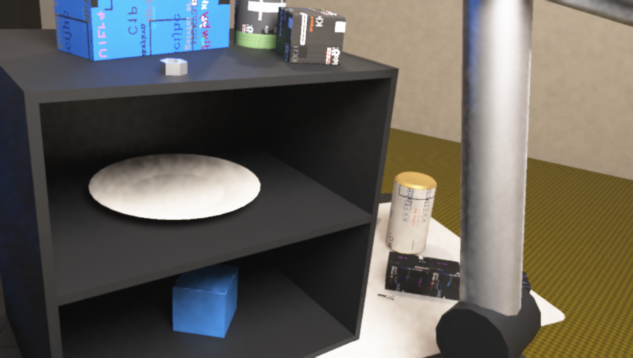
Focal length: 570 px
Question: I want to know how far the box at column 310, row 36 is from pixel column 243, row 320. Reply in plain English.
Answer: Close to 36.2 cm.

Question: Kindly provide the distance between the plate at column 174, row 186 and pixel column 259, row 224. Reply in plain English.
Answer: They're about 12.6 cm apart.

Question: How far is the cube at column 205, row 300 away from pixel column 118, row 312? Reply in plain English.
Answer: Roughly 12.7 cm.

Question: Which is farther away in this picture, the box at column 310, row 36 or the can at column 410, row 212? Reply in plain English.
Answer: the can

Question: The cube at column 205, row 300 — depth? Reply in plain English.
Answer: 65.7 cm.

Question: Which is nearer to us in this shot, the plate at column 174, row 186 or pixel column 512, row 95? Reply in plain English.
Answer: Pixel column 512, row 95, it seems.

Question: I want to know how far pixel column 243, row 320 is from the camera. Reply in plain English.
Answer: About 71.0 cm.

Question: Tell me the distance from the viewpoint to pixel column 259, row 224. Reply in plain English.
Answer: Maybe 59.3 cm.

